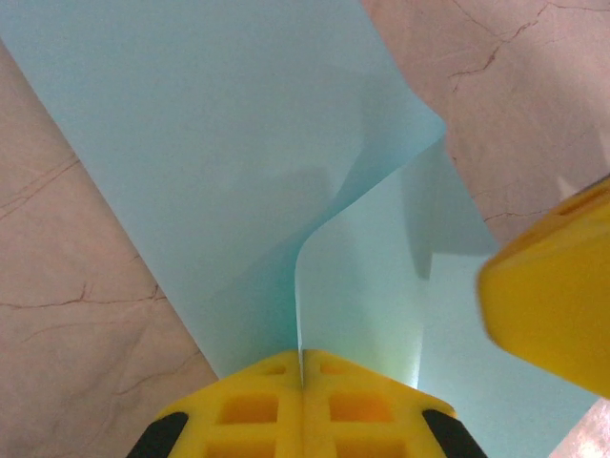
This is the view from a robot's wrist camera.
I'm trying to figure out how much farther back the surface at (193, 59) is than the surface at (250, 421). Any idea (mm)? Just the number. 23
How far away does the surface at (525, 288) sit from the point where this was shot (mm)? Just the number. 65
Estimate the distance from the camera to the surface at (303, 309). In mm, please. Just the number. 97
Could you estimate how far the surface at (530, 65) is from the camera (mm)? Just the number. 142
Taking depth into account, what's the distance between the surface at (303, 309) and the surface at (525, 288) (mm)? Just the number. 51
